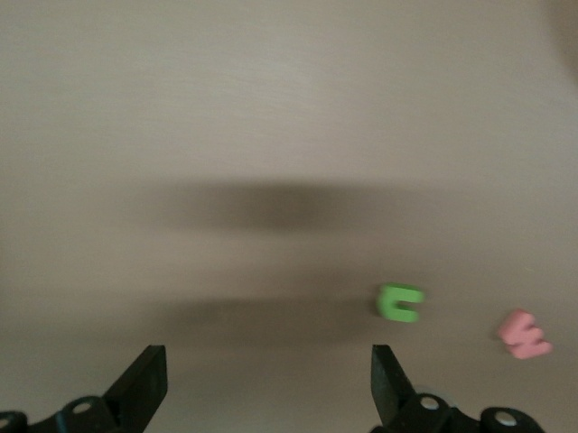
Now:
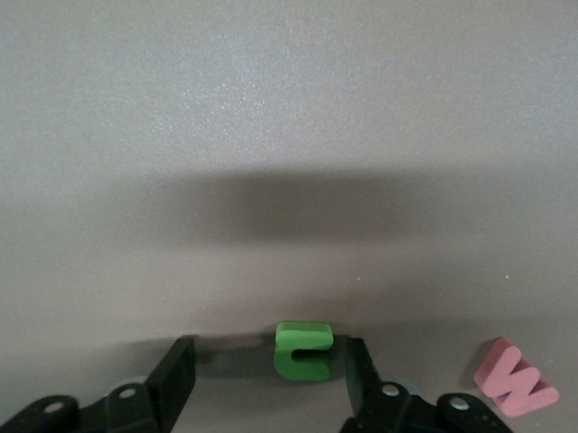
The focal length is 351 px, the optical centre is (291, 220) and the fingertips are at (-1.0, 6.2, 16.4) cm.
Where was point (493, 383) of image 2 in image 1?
[511, 336]
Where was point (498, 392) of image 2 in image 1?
[515, 342]
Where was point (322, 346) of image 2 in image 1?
[415, 300]
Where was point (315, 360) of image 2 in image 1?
[408, 309]
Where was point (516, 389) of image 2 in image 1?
[526, 341]
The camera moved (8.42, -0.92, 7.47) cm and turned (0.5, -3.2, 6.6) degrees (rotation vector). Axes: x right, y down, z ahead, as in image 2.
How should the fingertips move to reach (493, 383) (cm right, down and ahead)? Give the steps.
Same point in image 1: (511, 336)
Lens distortion: small
With the camera's turn undone = (511, 336) rotated by (-0.5, 3.2, -6.6) degrees = (553, 316)
Shift in y = 316 - 383 = -67 px
Pixels from centre = 316 - 220 = 96 px
Depth = (focal length × move down - pixels from centre × move ahead) / shift = (351 × (-0.92) - 96 × 7.47) / (-67) = (-322.92 - 717.12) / (-67) = -1040.04 / (-67) = 15.5 cm
Right of the camera = (x - centre x) × depth / focal length = (493 - 291) × 15.5 / 351 = 8.9 cm
Down from the camera = (y - centre y) × depth / focal length = (383 - 220) × 15.5 / 351 = 7.2 cm
From the fingertips = (right, down, depth) - fingertips = (8.9, 7.2, 15.5) - (-1.0, 6.2, 16.4) = (9.9, 1.0, -0.9) cm
If I closed now, would that point be between the fingertips? no
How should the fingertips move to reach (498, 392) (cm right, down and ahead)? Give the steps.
Same point in image 1: (515, 342)
Lens distortion: small
With the camera's turn undone = (515, 342) rotated by (-0.5, 3.2, -6.6) degrees = (558, 321)
Shift in y = 321 - 392 = -71 px
Pixels from centre = 321 - 220 = 101 px
Depth = (focal length × move down - pixels from centre × move ahead) / shift = (351 × (-0.92) - 101 × 7.47) / (-71) = (-322.92 - 754.47) / (-71) = -1077.39 / (-71) = 15.2 cm
Right of the camera ≈ 9.0 cm
Down from the camera ≈ 7.6 cm
From the fingertips = (right, down, depth) - fingertips = (9.0, 7.6, 15.2) - (-1.0, 6.2, 16.4) = (10.0, 1.4, -1.2) cm
If I closed now, would that point be between the fingertips? no
